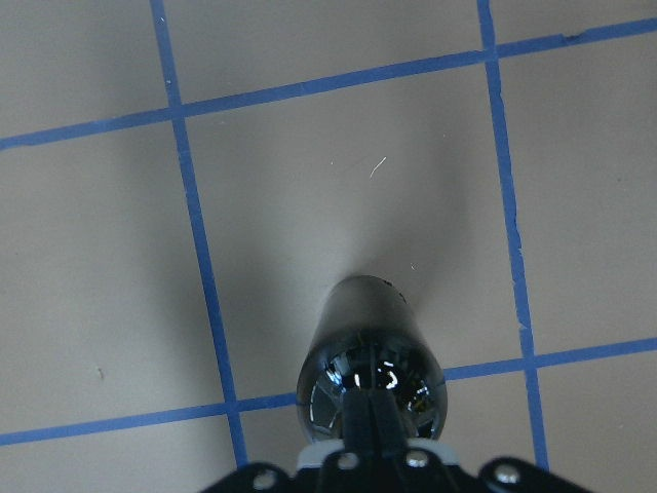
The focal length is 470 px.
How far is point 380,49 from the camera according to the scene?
35.4 centimetres

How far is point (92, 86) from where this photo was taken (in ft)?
1.200

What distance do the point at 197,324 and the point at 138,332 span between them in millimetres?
50

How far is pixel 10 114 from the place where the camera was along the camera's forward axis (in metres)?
0.370

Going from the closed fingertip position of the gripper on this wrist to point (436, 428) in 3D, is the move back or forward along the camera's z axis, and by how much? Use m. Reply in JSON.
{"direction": "forward", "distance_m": 0.052}

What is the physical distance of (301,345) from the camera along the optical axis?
379 millimetres

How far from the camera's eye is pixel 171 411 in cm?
38.9

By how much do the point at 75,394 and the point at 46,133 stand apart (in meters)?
0.213

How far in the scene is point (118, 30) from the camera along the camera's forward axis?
361 mm

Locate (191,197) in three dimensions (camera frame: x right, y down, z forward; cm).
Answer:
(-11.2, -3.6, 37.1)

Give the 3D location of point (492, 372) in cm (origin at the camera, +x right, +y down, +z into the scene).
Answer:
(12.4, 10.2, 37.5)

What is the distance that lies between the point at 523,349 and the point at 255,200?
240 millimetres

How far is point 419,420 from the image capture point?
8.07 inches

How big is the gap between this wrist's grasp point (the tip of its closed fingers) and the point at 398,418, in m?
0.025

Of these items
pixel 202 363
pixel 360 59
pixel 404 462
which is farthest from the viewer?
pixel 202 363

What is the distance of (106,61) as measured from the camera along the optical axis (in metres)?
0.363

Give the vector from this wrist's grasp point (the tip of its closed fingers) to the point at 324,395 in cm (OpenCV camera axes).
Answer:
(-1.5, 0.7, 4.8)

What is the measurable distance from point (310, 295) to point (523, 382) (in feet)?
0.596

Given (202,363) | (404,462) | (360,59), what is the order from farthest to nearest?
(202,363) > (360,59) > (404,462)

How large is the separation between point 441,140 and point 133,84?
24.0 centimetres

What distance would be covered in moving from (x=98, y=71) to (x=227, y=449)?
318 millimetres

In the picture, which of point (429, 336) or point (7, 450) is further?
point (7, 450)

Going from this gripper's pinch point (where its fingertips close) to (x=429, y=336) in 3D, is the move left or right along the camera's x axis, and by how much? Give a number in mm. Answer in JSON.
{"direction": "right", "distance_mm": 64}

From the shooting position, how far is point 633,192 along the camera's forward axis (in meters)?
0.357

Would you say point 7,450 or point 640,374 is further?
point 7,450

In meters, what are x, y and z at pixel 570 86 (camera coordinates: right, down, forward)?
(0.175, -0.116, 0.352)
